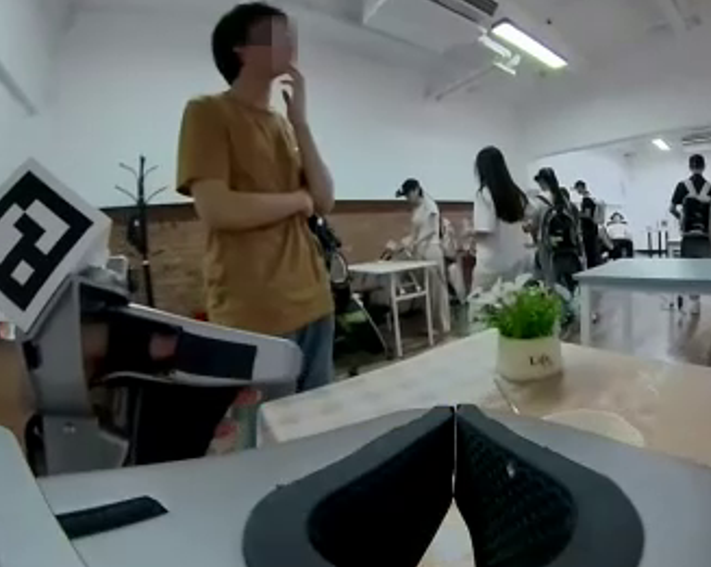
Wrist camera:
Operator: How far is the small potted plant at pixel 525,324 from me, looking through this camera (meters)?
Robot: 0.477 m
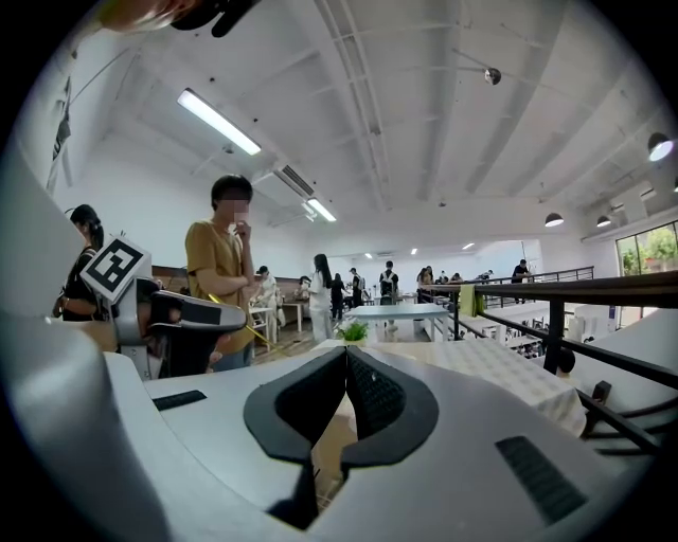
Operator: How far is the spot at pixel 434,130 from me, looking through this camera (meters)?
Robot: 1.930 m
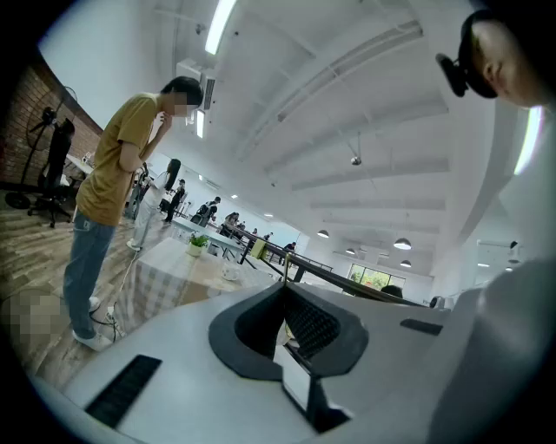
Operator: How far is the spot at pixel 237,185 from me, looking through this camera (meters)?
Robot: 4.541 m
